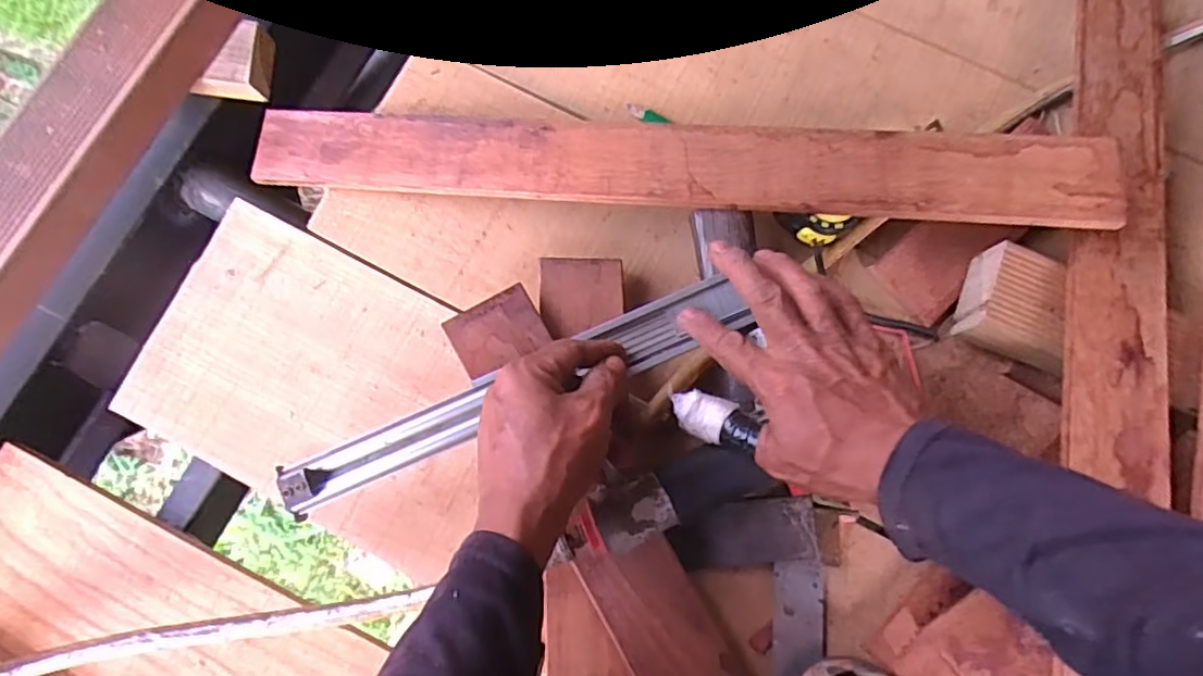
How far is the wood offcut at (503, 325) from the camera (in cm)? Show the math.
Opposite edges: (455, 353), (537, 310)
Real span ≈ 6.6 cm
Span in pixels = √((537 − 455)² + (353 − 310)²) = 93 px
Focal length ≈ 650 px
Depth = focal length × real span / span in pixels = 650 × 6.6 / 93 = 46.1 cm
